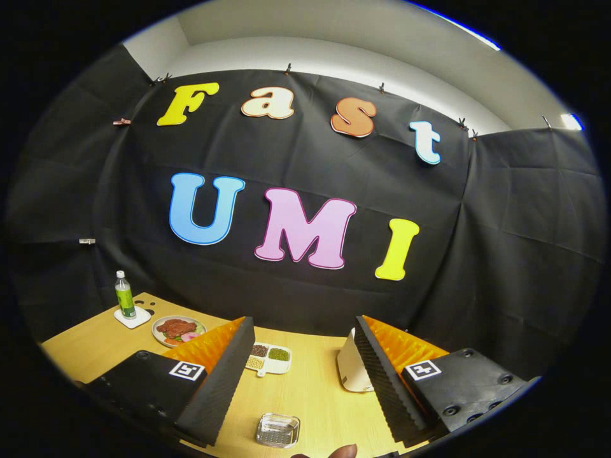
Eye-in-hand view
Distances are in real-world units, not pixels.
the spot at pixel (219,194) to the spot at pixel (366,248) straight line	65 cm
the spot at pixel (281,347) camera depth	61 cm
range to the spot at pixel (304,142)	81 cm
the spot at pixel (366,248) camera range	84 cm
